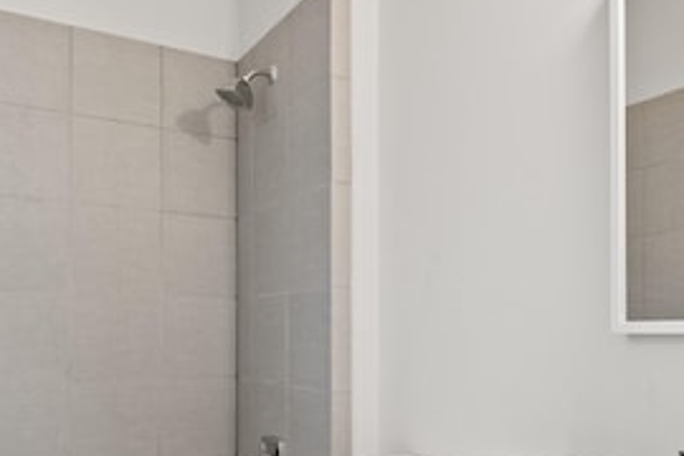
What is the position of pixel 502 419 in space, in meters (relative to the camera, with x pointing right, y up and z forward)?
(0.35, -0.42, 1.50)

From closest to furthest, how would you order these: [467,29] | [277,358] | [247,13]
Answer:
1. [467,29]
2. [277,358]
3. [247,13]

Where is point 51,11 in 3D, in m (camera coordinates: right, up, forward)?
(-0.93, 0.67, 2.45)

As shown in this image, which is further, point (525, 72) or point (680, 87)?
point (525, 72)

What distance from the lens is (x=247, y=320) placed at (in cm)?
249

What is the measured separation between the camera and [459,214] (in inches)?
67.3

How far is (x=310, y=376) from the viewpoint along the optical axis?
2.03 metres

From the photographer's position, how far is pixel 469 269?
5.43 ft

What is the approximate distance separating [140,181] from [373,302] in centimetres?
98

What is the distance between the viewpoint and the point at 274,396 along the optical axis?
2239 millimetres

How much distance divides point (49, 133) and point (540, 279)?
167 centimetres

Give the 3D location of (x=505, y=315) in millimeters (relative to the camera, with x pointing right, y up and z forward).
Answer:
(356, -196, 1528)

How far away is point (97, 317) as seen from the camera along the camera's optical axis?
2344 mm

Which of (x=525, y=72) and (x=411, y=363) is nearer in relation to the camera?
(x=525, y=72)

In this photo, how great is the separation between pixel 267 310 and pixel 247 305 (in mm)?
185

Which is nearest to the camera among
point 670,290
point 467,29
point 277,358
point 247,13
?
point 670,290

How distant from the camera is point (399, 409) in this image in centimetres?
188

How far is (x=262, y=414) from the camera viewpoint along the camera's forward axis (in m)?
2.33

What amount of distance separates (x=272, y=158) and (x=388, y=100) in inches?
19.9

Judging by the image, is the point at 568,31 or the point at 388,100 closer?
the point at 568,31

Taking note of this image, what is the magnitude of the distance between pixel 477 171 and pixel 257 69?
1.13 m

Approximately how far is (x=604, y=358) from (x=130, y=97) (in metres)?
1.85

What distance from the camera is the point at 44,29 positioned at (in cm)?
242
